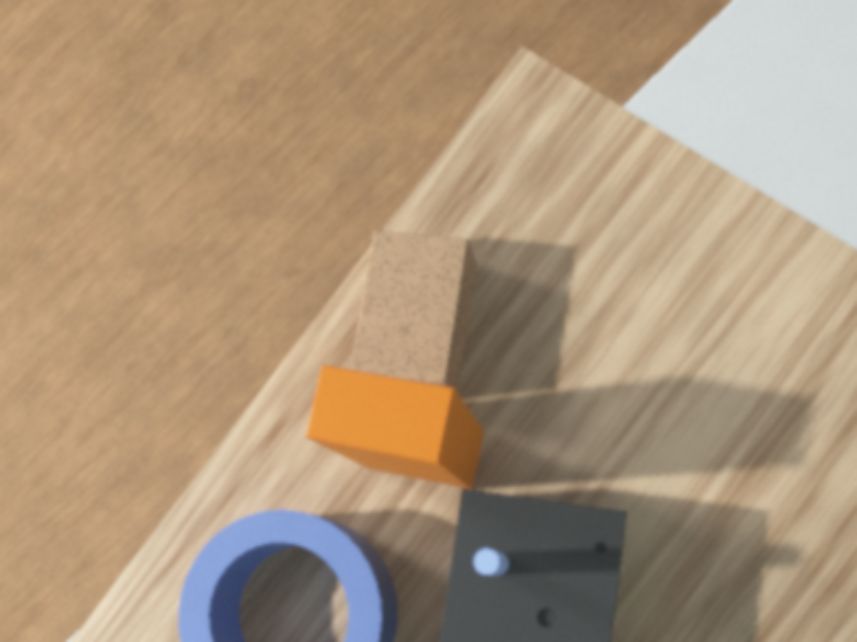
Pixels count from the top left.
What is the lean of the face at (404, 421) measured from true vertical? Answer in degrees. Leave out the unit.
90
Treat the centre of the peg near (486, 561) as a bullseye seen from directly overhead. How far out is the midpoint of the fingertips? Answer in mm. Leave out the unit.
34
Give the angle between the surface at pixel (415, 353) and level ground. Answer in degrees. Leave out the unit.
0
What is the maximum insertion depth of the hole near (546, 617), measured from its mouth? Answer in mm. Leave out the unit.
3
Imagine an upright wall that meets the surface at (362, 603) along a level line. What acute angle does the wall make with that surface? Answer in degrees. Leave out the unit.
90
